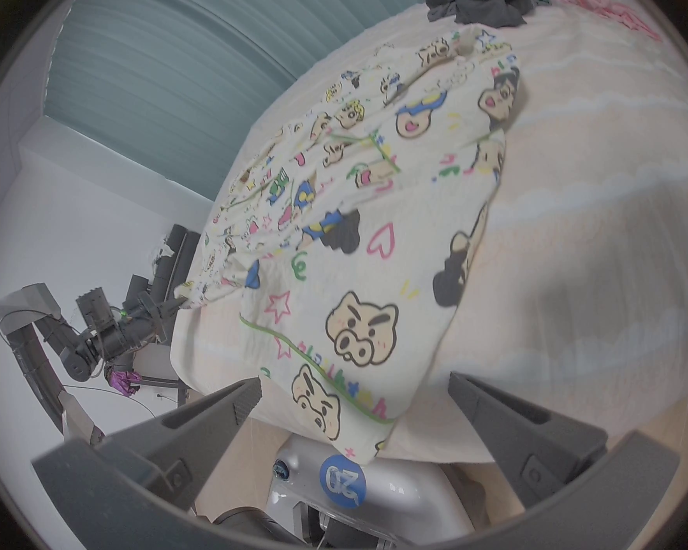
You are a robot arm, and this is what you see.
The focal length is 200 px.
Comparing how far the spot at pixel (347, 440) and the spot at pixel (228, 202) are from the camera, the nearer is the spot at pixel (347, 440).
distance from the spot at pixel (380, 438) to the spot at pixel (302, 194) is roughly 21.3 cm
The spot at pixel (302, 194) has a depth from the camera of 20.1 cm.
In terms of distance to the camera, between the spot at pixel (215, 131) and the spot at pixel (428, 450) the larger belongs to the spot at pixel (215, 131).
